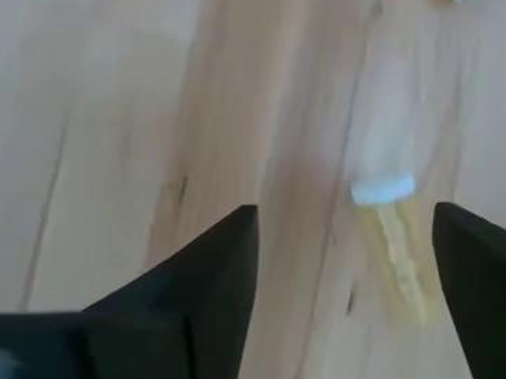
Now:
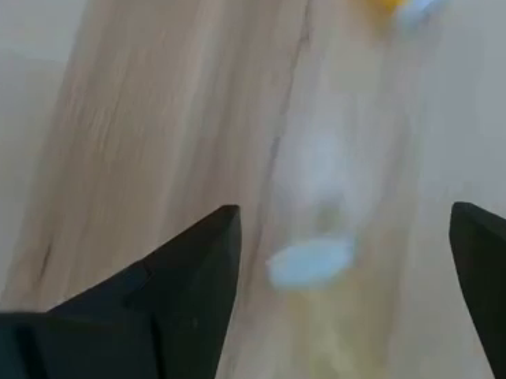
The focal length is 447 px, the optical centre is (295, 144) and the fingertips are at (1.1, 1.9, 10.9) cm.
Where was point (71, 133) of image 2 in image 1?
[195, 98]
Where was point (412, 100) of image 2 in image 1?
[466, 63]
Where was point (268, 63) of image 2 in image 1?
[347, 32]
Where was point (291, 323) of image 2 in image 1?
[367, 235]
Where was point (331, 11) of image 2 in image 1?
out of view
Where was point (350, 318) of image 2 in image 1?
[413, 234]
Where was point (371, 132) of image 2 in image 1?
[431, 89]
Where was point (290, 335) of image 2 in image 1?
[366, 245]
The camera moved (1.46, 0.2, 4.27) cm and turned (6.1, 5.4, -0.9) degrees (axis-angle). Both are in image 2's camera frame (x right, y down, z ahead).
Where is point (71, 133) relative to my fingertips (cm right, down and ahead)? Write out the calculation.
Same point in image 1: (195, 98)
Lens distortion: small
Without the rotation = (195, 98) rotated by (-6.1, -5.4, 0.9) degrees = (151, 143)
Disparity in x = 151 - 71 = 80 px
Pixels from centre = 151 - 295 = -144 px
Depth = (focal length * move right - pixels from centre * move ahead) / disparity = (447 * 1.46 - (-144) * 4.27) / 80 = (652.62 - (-614.88)) / 80 = 1267.5 / 80 = 15.8 cm
Right of the camera = (x - centre x) * depth / focal length = (71 - 295) * 15.8 / 447 = -7.9 cm
Down from the camera = (y - centre y) * depth / focal length = (133 - 144) * 15.8 / 447 = -0.4 cm
From the fingertips = (right, down, depth) - fingertips = (-7.9, -0.4, 15.8) - (1.1, 1.9, 10.9) = (-9.0, -2.3, 4.9) cm
Is that point where the fingertips would close? no
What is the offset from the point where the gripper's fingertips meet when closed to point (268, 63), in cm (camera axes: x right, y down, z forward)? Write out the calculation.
Same point in image 1: (347, 32)
Lens distortion: small
Without the rotation = (347, 32) rotated by (-6.1, -5.4, 0.9) degrees = (305, 83)
Disparity in x = 305 - 268 = 37 px
Pixels from centre = 305 - 295 = 10 px
Depth = (focal length * move right - pixels from centre * move ahead) / disparity = (447 * 1.46 - 10 * 4.27) / 37 = (652.62 - 42.7) / 37 = 609.92 / 37 = 16.5 cm
Right of the camera = (x - centre x) * depth / focal length = (268 - 295) * 16.5 / 447 = -1.0 cm
Down from the camera = (y - centre y) * depth / focal length = (63 - 144) * 16.5 / 447 = -3.0 cm
From the fingertips = (right, down, depth) - fingertips = (-1.0, -3.0, 16.5) - (1.1, 1.9, 10.9) = (-2.1, -4.9, 5.6) cm
Is that point where the fingertips would close? no
